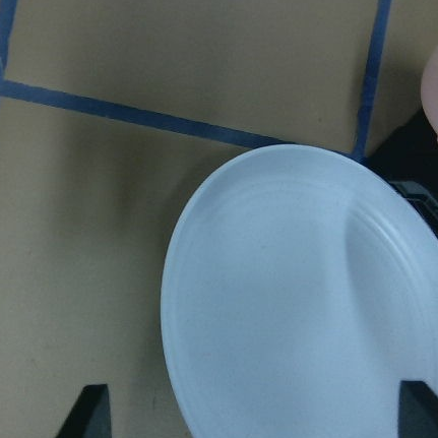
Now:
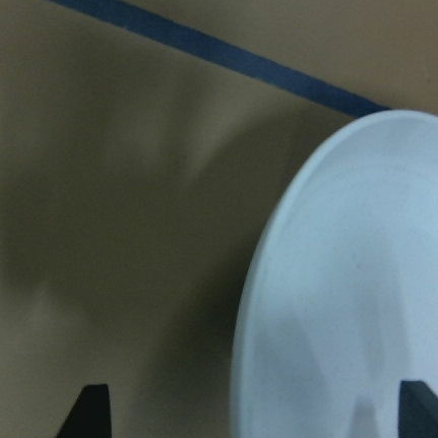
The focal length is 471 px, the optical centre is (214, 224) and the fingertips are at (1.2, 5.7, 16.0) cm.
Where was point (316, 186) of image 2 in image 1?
[222, 195]
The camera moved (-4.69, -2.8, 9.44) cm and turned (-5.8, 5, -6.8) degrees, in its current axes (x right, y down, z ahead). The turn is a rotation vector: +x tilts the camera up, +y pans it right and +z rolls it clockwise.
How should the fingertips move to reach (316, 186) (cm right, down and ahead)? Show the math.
In image 1: (222, 195)
Lens distortion: small
Corrected for the turn = (222, 195) rotated by (5.8, -5, 6.8) degrees = (187, 145)
Disparity in x = 187 - 316 = -129 px
Pixels from centre = 187 - 214 = -27 px
Depth = (focal length * move right - pixels from centre * move ahead) / disparity = (471 * (-4.69) - (-27) * 9.44) / (-129) = (-2208.99 - (-254.88)) / (-129) = -1954.11 / (-129) = 15.1 cm
Right of the camera = (x - centre x) * depth / focal length = (316 - 214) * 15.1 / 471 = 3.3 cm
Down from the camera = (y - centre y) * depth / focal length = (186 - 224) * 15.1 / 471 = -1.2 cm
Offset = (right, down, depth) - fingertips = (3.3, -1.2, 15.1) - (1.2, 5.7, 16.0) = (2.1, -6.9, -0.9) cm
If I closed now, would that point be between the fingertips? no
